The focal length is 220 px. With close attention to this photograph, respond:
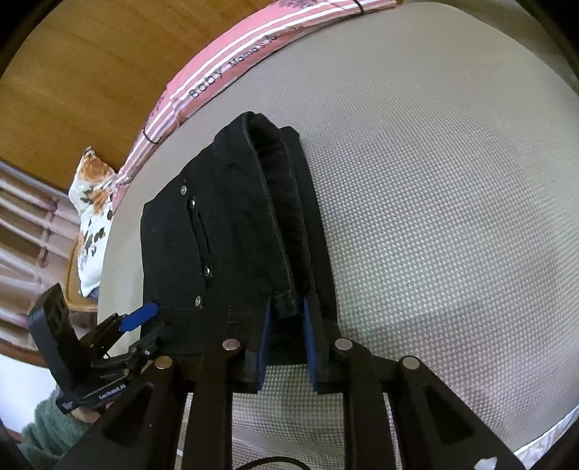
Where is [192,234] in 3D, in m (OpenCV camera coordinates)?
(-0.084, -0.011, 0.182)

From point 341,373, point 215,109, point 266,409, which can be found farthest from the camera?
point 215,109

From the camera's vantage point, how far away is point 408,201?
0.128 metres

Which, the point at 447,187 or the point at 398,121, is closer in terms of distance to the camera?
the point at 447,187

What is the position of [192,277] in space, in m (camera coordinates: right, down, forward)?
(-0.081, 0.026, 0.177)

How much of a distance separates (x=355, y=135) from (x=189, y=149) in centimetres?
31.4

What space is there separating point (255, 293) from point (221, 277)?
0.120ft

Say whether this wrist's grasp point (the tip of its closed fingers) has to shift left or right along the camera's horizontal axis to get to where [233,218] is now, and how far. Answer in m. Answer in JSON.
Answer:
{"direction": "left", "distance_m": 0.038}

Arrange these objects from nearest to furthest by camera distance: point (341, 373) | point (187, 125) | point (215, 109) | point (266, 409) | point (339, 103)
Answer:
point (341, 373)
point (266, 409)
point (339, 103)
point (215, 109)
point (187, 125)

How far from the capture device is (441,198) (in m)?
0.116

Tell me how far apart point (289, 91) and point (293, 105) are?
4.0 centimetres

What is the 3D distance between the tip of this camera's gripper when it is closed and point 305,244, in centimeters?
4.0

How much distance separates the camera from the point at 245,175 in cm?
13.7

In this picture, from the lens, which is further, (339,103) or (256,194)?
(339,103)

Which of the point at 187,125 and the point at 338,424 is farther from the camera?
the point at 187,125

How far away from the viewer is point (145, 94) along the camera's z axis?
1.554 ft

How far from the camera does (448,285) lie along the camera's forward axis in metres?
0.101

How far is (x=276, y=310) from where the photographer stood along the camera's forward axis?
0.116 metres

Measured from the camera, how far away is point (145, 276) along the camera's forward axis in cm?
25.1

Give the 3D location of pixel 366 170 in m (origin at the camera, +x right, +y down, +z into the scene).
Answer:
(0.057, -0.056, 0.152)

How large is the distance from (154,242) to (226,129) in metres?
0.168

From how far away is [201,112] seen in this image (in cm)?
39.6

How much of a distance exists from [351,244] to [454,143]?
0.364 ft

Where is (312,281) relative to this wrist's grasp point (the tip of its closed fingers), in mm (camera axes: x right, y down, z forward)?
(13, -16, 0)

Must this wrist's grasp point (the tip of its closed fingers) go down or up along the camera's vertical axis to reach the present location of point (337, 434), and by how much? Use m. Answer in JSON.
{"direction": "down", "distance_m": 0.082}

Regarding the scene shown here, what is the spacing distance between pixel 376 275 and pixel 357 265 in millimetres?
14

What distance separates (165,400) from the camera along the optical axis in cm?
4.9
